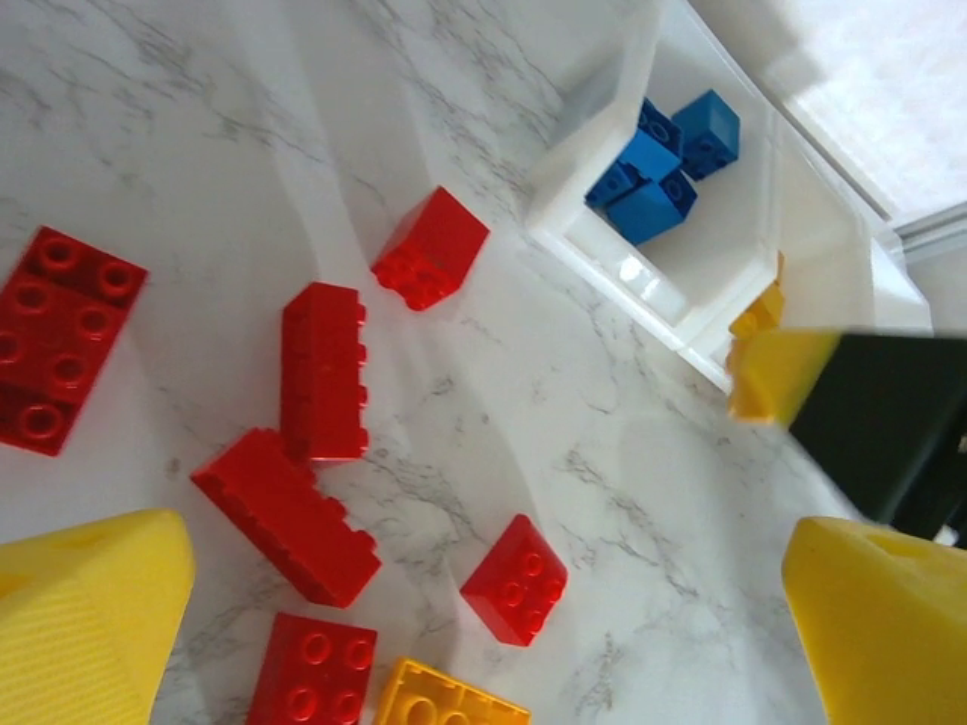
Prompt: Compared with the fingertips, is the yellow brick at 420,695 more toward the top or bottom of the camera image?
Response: Bottom

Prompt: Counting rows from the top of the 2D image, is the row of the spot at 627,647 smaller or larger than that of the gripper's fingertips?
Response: Larger

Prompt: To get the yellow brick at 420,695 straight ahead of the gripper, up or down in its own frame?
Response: Down

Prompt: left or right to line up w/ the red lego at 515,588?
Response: Right

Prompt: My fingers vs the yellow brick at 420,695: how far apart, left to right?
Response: 2.4 cm to the left

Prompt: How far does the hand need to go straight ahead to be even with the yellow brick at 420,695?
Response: 5.5 cm

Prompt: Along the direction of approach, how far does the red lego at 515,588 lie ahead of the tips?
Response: 9.6 cm

